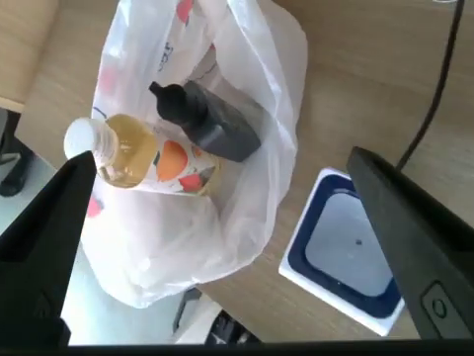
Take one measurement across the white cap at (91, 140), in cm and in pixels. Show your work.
Actual size ≈ 4.3 cm
Edges: (65, 134), (117, 147)
Size in pixels = √((117 - 65)² + (147 - 134)²) = 54 px
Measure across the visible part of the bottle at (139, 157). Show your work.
Actual size ≈ 5.9 cm
Edges: (126, 188), (152, 128)
Size in pixels = √((152 - 126)² + (188 - 128)²) = 65 px
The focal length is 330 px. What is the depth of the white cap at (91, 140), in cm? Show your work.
Depth = focal length · actual size / size in pixels = 330 · 4.3 / 54 = 26.3 cm
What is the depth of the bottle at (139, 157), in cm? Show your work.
Depth = focal length · actual size / size in pixels = 330 · 5.9 / 65 = 30.0 cm
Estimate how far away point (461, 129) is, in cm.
25.7
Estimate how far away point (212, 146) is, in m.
0.32
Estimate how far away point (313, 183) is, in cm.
31.0
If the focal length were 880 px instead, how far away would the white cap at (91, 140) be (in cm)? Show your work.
Depth = focal length · actual size / size in pixels = 880 · 4.3 / 54 = 70.1 cm
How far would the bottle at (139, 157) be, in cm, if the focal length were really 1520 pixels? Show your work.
Depth = focal length · actual size / size in pixels = 1520 · 5.9 / 65 = 138.0 cm
